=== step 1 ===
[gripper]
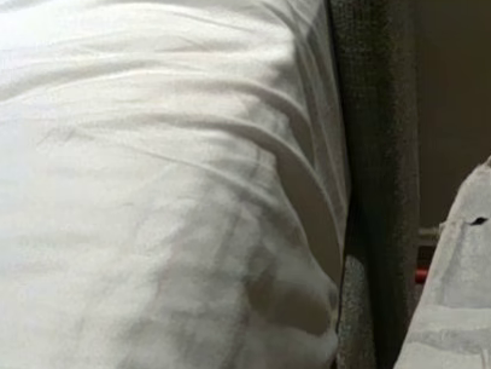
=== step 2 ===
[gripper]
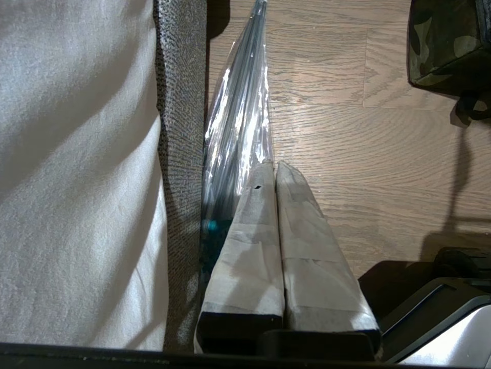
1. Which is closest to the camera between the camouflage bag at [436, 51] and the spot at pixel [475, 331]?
The spot at pixel [475, 331].
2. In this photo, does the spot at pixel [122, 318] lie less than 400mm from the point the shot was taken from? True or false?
True.
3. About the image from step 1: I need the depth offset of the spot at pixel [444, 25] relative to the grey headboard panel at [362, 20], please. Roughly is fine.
286mm.
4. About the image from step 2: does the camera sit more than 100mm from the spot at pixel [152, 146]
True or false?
True.
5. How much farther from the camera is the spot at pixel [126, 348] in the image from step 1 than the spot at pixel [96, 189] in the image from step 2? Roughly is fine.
120mm.
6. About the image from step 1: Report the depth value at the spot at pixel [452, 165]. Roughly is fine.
918mm.
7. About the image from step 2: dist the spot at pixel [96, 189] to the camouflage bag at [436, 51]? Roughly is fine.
521mm.
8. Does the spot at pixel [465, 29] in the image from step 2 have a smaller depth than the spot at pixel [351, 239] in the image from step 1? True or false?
True.
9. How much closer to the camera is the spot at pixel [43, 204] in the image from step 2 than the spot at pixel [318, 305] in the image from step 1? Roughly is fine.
348mm.
